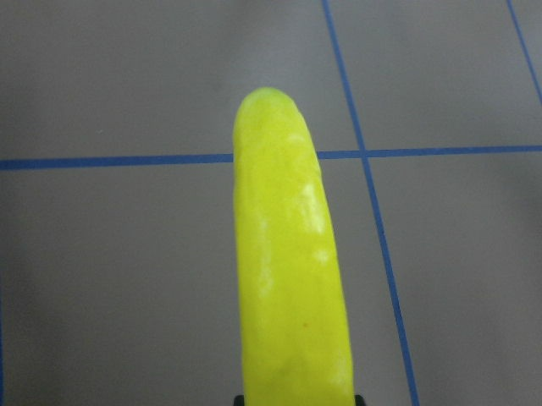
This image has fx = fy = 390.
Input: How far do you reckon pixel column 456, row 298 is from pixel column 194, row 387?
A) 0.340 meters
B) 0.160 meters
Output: A
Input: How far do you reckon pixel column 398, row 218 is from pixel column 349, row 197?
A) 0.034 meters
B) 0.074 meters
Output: B
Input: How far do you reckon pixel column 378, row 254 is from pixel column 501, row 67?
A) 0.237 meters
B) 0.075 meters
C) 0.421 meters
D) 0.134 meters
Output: C
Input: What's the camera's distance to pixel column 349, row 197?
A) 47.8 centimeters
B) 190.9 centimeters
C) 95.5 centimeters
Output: A
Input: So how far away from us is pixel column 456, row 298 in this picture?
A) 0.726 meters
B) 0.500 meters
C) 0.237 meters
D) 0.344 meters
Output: B
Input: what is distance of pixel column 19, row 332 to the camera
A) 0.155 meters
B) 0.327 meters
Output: B
